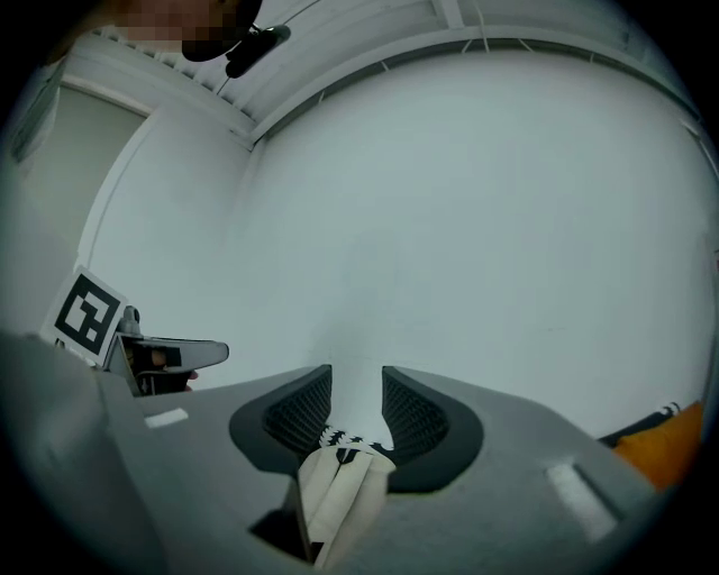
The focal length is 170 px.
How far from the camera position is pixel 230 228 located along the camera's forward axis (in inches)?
41.89

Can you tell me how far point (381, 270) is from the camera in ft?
1.75

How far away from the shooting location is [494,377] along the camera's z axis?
0.33 meters

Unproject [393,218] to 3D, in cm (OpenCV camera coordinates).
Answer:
(11.9, -22.6, 54.0)

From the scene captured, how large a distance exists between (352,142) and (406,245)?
643 millimetres

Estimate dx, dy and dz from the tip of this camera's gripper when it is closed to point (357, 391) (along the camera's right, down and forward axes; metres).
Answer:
(0.006, 0.289, 0.390)

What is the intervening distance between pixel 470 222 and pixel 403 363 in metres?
0.45

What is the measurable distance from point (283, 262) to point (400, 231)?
0.55 m

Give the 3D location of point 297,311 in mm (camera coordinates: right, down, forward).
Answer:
(-251, 107, 672)

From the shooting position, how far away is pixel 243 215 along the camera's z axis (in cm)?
105.9

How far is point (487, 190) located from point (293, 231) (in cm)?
79.0

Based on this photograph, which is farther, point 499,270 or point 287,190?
point 287,190

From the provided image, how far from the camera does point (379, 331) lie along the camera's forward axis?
50.3 centimetres

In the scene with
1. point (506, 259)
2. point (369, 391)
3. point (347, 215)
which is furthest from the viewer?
point (347, 215)

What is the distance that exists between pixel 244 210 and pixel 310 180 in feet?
2.18

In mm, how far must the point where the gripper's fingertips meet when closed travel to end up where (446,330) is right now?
398

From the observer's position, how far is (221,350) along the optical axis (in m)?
0.18

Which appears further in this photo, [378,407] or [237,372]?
[237,372]

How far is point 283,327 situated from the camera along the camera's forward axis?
694mm

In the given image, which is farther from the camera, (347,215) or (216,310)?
(216,310)

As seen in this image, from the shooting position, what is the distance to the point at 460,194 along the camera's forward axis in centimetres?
44.3

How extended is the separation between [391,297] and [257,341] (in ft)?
2.29

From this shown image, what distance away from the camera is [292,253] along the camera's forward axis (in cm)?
74.4

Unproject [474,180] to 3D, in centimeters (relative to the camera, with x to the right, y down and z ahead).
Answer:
(36.9, -33.4, 42.3)

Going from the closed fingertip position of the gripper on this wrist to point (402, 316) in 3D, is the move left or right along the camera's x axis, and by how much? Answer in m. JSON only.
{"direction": "right", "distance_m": 0.136}

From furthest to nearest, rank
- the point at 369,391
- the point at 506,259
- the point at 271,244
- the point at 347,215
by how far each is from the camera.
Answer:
1. the point at 271,244
2. the point at 347,215
3. the point at 369,391
4. the point at 506,259

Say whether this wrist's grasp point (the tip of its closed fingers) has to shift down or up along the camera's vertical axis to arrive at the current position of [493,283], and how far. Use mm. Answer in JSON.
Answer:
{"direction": "up", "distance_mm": 59}
